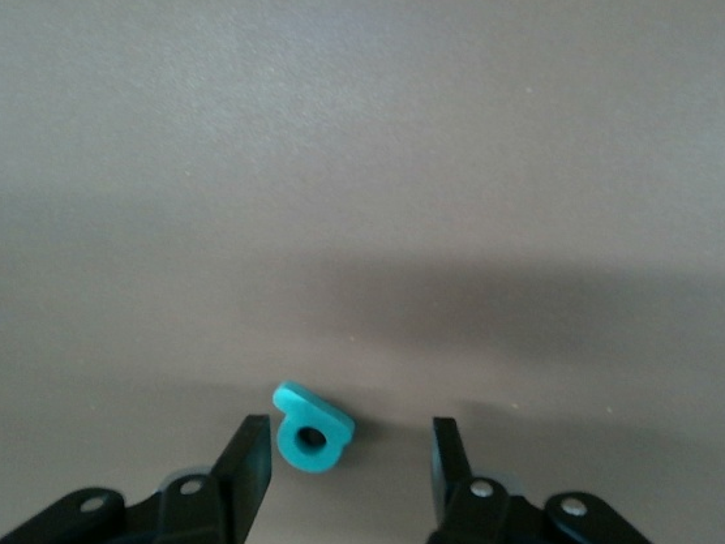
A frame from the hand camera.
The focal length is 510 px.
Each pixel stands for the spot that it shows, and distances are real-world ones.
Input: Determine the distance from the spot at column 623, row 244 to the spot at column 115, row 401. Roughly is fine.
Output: approximately 20 cm
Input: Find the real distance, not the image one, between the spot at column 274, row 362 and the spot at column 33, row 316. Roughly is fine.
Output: approximately 9 cm
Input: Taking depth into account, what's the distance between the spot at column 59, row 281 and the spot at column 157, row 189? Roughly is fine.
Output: approximately 5 cm
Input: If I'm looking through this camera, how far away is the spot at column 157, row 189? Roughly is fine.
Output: approximately 18 cm
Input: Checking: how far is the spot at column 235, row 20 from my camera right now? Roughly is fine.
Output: approximately 17 cm
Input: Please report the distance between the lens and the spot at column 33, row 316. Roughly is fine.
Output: approximately 19 cm
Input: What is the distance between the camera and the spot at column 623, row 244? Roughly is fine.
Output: approximately 17 cm
